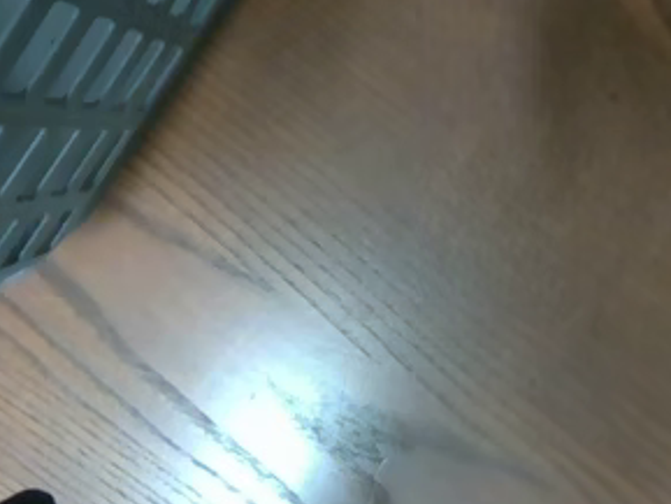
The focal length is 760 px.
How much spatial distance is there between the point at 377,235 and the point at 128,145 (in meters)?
0.11

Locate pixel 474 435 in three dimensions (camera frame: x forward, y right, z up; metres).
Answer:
(0.327, 0.062, -0.081)

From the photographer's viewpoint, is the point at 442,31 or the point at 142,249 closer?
the point at 442,31

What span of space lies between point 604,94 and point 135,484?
0.893 ft

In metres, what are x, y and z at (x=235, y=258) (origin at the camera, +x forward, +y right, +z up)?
(0.340, -0.043, -0.003)

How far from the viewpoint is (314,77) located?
1.075ft

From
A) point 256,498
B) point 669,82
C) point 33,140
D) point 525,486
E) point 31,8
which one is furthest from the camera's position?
point 256,498

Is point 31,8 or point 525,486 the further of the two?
point 525,486

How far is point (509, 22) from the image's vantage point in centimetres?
31.1

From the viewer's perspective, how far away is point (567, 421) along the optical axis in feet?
1.05

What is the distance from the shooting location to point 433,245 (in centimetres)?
32.4

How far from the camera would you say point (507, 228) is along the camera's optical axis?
1.042 ft

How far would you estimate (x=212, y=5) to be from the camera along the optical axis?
0.30 meters

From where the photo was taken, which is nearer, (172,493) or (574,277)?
(574,277)

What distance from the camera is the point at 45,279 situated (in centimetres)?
35.7

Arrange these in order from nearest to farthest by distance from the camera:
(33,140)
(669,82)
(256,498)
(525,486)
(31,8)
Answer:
(31,8) → (33,140) → (669,82) → (525,486) → (256,498)

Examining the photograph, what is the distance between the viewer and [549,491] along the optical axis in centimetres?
32.3

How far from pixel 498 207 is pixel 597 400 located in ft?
0.31

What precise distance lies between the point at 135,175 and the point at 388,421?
15.6 cm

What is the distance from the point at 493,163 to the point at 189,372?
16.4 cm

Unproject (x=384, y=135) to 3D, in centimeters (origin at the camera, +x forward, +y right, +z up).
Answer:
(32.4, 2.2, 4.9)

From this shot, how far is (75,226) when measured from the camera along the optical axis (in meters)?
0.34

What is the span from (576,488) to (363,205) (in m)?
0.16
